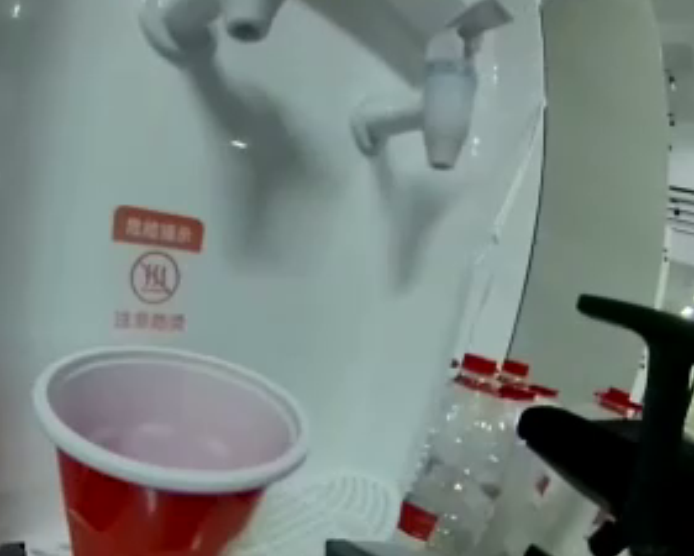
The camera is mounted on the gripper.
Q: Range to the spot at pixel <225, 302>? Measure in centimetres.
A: The spot at pixel <225, 302> sits about 14.0cm away.
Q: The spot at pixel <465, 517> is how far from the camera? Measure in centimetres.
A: Looks like 64.5cm.
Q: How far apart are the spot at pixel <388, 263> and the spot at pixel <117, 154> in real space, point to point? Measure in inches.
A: My estimate is 6.0in.
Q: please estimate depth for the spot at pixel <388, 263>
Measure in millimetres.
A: Looks like 220mm.
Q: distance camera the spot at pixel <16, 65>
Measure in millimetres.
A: It's about 76mm away.
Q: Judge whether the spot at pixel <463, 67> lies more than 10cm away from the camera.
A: yep
